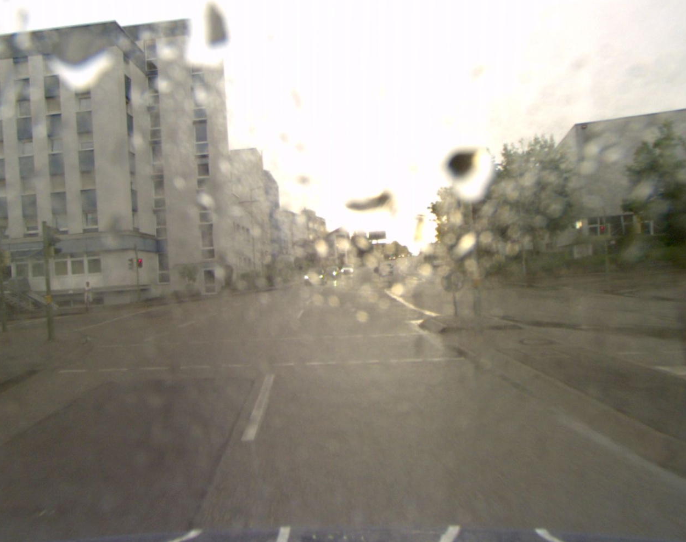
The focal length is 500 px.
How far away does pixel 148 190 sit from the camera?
37431 mm

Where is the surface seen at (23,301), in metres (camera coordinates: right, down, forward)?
(-22.21, 2.11, 32.15)

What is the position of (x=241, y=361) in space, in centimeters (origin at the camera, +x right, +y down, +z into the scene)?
(-198, 173, 933)

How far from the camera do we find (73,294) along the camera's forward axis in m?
33.4

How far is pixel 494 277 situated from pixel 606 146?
14.1m

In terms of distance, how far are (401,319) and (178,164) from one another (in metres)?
29.0

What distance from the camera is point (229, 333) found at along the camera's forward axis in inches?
528

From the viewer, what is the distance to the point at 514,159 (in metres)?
40.4

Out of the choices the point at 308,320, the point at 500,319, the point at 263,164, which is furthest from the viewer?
the point at 263,164

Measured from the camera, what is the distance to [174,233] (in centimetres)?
3857

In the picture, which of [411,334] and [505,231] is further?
[505,231]

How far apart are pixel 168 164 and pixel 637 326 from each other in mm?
34701

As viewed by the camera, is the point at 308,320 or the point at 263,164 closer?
the point at 308,320

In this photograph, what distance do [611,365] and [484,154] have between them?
33881mm

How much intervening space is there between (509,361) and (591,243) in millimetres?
35970

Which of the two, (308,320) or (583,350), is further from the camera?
(308,320)

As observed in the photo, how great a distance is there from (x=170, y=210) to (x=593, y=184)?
1377 inches

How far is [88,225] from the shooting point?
3369cm

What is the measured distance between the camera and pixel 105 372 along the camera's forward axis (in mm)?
8505

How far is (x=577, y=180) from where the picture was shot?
46.3 metres

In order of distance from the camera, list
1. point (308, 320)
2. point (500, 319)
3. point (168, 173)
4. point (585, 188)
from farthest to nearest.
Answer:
point (585, 188) > point (168, 173) > point (308, 320) > point (500, 319)

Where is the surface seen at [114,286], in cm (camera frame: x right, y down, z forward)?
(-1619, 108, 3342)

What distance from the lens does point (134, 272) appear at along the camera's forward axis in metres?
33.8
